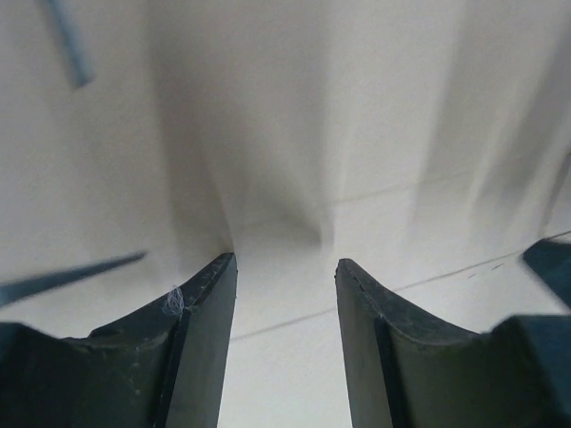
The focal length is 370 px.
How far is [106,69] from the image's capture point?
0.343 ft

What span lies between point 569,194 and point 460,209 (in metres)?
0.07

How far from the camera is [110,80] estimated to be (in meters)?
0.11

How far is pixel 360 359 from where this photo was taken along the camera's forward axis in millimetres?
96

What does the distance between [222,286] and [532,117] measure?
148 mm

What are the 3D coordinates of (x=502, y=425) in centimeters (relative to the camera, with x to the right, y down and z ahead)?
(2.3, 2.2, 3.9)

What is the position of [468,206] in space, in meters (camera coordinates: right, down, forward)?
(0.087, -0.003, 0.175)

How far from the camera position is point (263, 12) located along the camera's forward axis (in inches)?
4.28

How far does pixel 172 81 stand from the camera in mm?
111

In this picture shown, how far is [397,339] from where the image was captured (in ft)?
0.22

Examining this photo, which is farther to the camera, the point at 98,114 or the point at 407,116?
the point at 407,116

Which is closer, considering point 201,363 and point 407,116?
point 201,363

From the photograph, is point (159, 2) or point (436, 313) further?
point (436, 313)

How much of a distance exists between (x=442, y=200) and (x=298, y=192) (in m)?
0.07

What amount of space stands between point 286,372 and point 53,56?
174 millimetres

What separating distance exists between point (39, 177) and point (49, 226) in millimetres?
18

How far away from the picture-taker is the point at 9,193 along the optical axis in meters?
0.11

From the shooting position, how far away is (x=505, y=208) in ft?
0.60

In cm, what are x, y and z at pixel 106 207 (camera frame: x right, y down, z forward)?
(-6.0, -0.2, 12.5)

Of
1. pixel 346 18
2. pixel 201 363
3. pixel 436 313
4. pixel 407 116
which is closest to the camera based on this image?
pixel 201 363

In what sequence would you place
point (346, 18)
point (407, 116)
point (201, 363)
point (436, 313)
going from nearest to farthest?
1. point (201, 363)
2. point (346, 18)
3. point (407, 116)
4. point (436, 313)

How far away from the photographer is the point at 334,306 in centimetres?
18.3

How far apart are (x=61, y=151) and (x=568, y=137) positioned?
209 mm
